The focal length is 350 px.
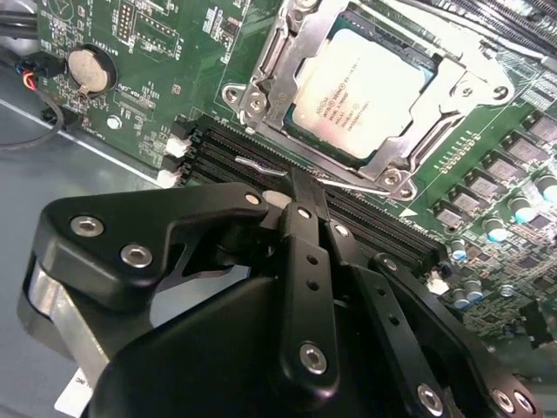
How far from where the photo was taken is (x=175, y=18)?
14.5cm

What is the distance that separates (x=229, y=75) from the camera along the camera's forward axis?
154 mm

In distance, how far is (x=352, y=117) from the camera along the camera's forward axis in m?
0.144

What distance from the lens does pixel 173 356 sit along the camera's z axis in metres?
0.060

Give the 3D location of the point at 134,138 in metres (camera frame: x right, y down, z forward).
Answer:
(-0.078, -0.037, 0.187)

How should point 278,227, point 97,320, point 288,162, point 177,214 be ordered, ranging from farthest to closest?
point 288,162 → point 278,227 → point 177,214 → point 97,320

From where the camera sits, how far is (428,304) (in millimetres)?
106

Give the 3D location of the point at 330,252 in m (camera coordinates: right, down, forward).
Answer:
(0.018, 0.016, 0.116)

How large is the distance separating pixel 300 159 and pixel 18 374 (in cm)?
13.8

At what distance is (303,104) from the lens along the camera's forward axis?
14.6 centimetres

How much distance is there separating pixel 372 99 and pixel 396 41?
22 mm

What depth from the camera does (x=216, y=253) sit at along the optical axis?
10.9cm

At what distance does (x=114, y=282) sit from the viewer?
65 millimetres

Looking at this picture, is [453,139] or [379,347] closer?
[379,347]

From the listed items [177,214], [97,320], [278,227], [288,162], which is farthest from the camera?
[288,162]

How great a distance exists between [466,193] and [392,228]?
0.040m

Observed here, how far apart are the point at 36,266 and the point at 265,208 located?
6.4cm

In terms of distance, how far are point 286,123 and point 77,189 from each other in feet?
0.354

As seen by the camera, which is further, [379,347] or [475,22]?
[475,22]

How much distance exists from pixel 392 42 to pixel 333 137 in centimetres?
4.3

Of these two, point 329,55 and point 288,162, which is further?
point 288,162

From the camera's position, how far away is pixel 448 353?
9.5cm

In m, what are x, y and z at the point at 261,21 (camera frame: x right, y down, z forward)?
(-0.006, -0.074, 0.138)
